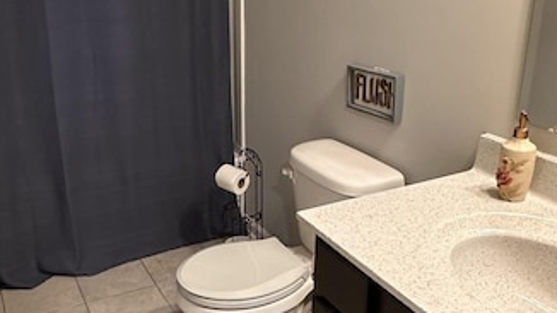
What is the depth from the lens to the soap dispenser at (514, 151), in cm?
133.1
